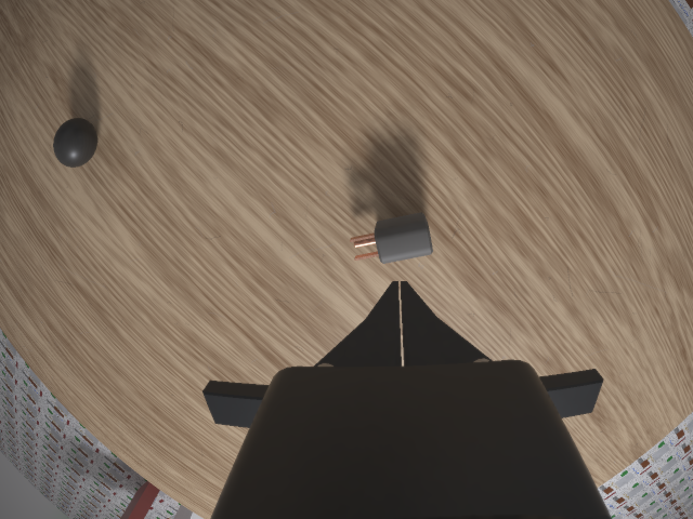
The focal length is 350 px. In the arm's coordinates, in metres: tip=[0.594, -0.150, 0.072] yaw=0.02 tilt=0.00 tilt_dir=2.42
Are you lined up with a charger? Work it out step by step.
Charger: at (397, 239)
Where the gripper would land: (397, 246)
Offset right in the picture ≈ 0.000 m
Offset up in the picture ≈ 0.005 m
Picture right, in the arm's axes = (cos(yaw), sin(yaw)) = (cos(0.02), sin(0.02)) = (1.000, 0.020)
Picture up, in the arm's axes = (-sin(yaw), cos(yaw)) = (-0.020, 1.000)
Move = offset right × picture right + offset up × picture up = 0.000 × (1.000, 0.020) + 0.005 × (-0.020, 1.000) = (0.000, 0.005) m
Target = tip + move = (0.594, -0.150) + (0.000, 0.005) = (0.594, -0.145) m
Length of the move = √(0.000² + 0.005²) = 0.005 m
Lined up (within 0.02 m)? 0.005 < 0.02, so yes
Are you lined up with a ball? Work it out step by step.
Ball: at (75, 142)
Where the gripper would land: (397, 246)
Offset right in the picture ≈ -0.249 m
Offset up in the picture ≈ 0.097 m
Picture right, in the arm's axes = (cos(yaw), sin(yaw)) = (cos(0.02), sin(0.02)) = (1.000, 0.020)
Picture up, in the arm's axes = (-sin(yaw), cos(yaw)) = (-0.020, 1.000)
Move = offset right × picture right + offset up × picture up = -0.249 × (1.000, 0.020) + 0.097 × (-0.020, 1.000) = (-0.251, 0.092) m
Target = tip + move = (0.594, -0.150) + (-0.251, 0.092) = (0.343, -0.058) m
Length of the move = √((-0.251)² + 0.092²) = 0.267 m
Lined up (within 0.02 m)? 0.267 ≥ 0.02, so no
